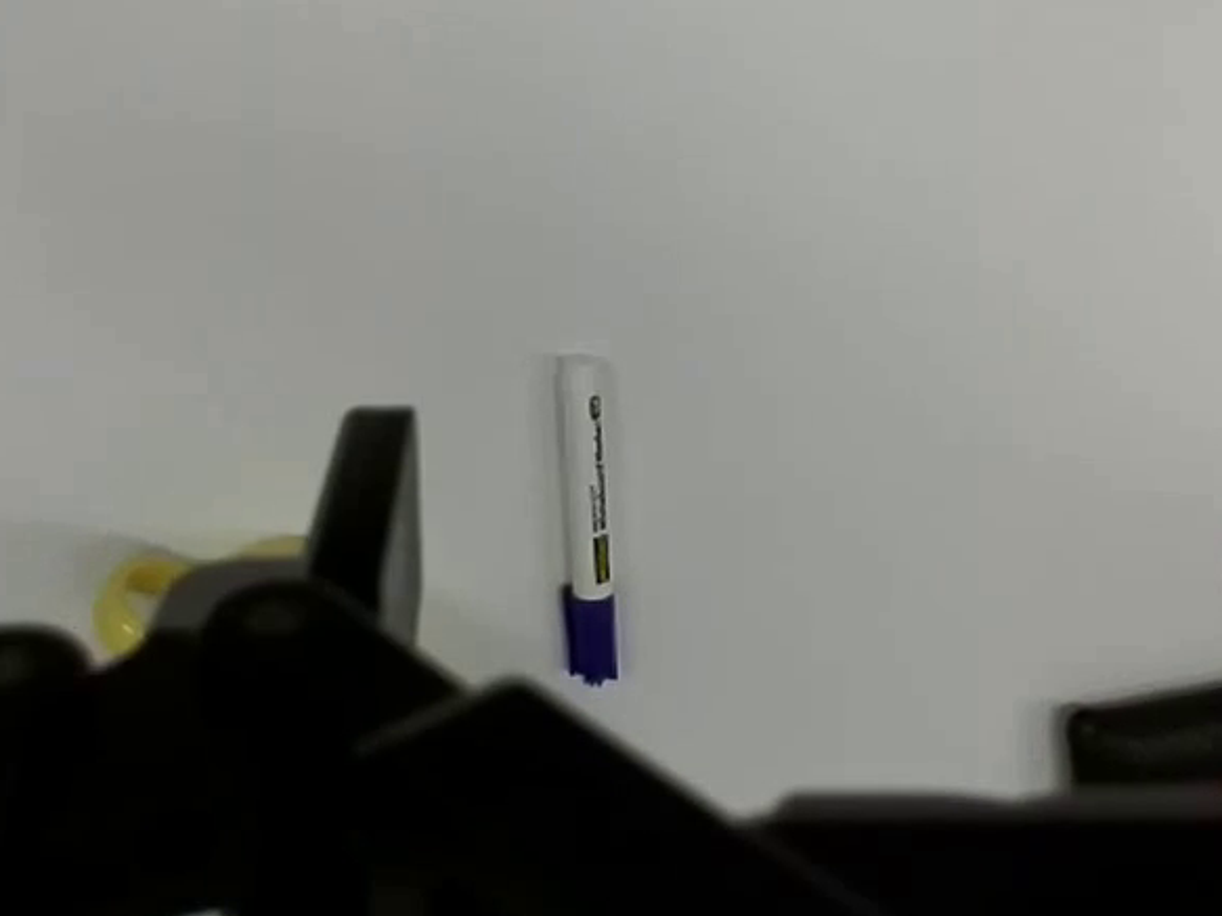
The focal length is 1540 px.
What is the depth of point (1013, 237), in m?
0.570
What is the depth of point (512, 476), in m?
0.583
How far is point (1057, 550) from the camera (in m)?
0.606
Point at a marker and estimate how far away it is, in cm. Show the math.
Location: (585, 374)
Edge pixels: (583, 356), (592, 683)
Apparent span = sqrt((592 - 583)^2 + (683 - 356)^2) = 327 px
Real span ≈ 13.0 cm
Distance from the camera = focal length * real span / apparent span = 1540 * 13.0 / 327 = 61.2 cm
